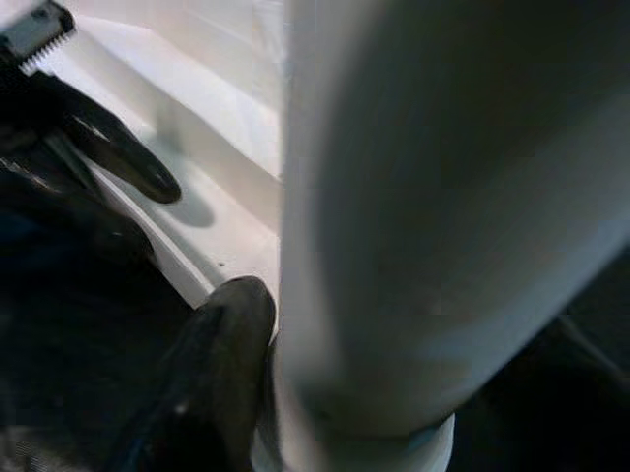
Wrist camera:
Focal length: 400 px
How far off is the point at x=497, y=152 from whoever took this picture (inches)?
1.8 inches, roughly.
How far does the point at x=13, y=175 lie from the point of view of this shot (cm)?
I'd say 15.5 centimetres.
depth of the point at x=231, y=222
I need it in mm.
The depth is 208 millimetres.
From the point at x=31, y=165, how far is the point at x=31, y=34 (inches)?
About 2.1 inches apart.
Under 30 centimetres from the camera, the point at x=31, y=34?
Yes
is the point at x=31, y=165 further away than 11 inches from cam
No
